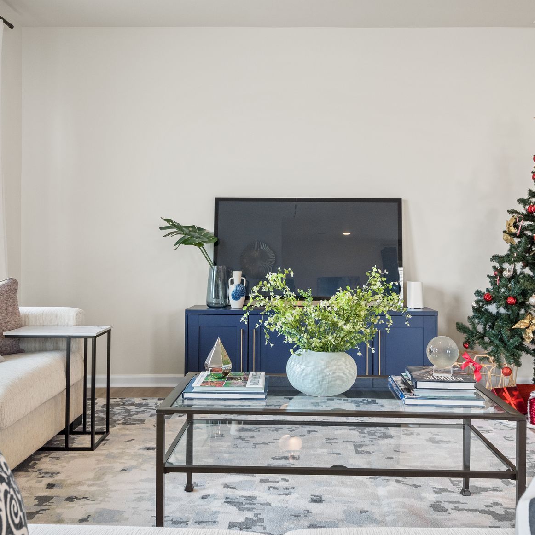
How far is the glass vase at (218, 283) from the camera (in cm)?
413.3
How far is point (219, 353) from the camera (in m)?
2.256
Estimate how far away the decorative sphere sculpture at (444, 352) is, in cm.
225.6
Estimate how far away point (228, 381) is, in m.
2.102
